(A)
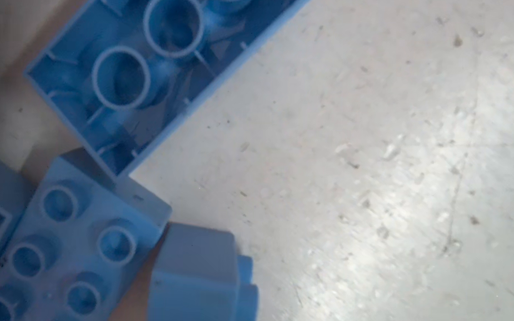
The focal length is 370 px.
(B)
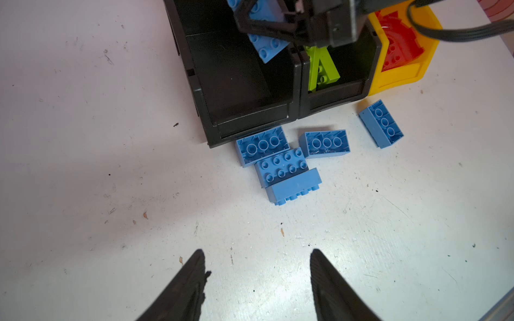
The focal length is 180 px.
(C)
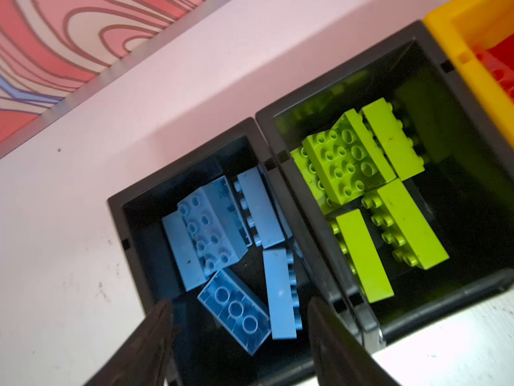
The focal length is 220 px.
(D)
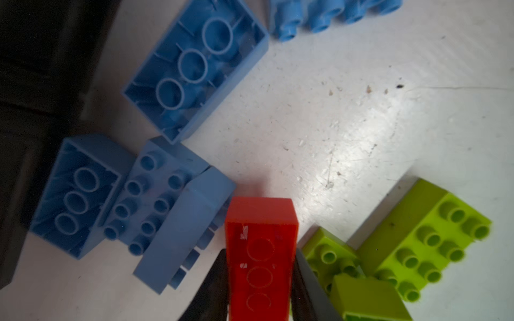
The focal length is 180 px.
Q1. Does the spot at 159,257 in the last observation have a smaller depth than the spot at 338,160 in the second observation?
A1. yep

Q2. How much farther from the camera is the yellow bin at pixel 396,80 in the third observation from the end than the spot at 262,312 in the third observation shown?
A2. 0.096 m

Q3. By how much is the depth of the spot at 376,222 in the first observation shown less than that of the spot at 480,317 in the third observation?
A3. 0.083 m

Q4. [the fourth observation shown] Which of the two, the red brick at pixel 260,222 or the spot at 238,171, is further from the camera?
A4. the spot at 238,171

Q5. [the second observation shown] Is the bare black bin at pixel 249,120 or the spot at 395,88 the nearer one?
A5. the bare black bin at pixel 249,120

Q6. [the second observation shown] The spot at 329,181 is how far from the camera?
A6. 0.263 m

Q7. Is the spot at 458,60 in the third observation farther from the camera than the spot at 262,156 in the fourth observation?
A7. yep

